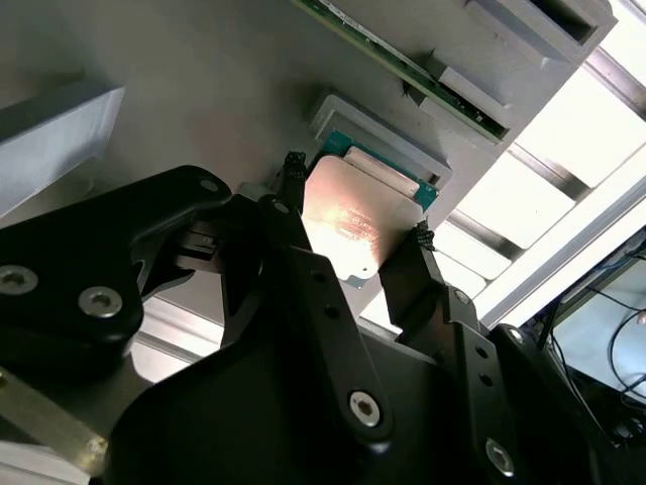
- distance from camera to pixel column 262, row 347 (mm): 75
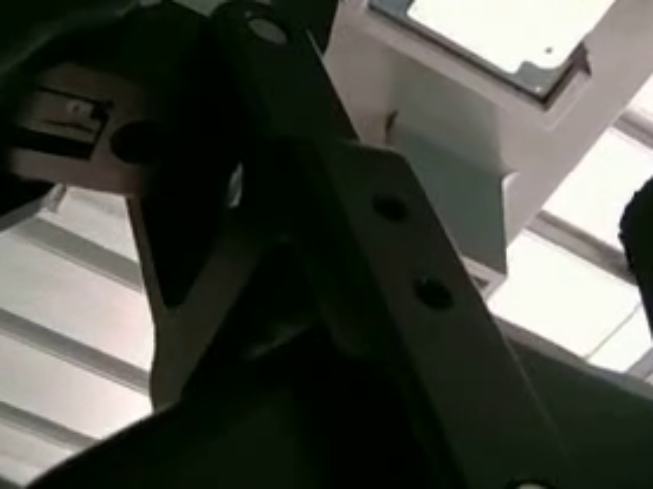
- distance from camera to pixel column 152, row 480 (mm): 66
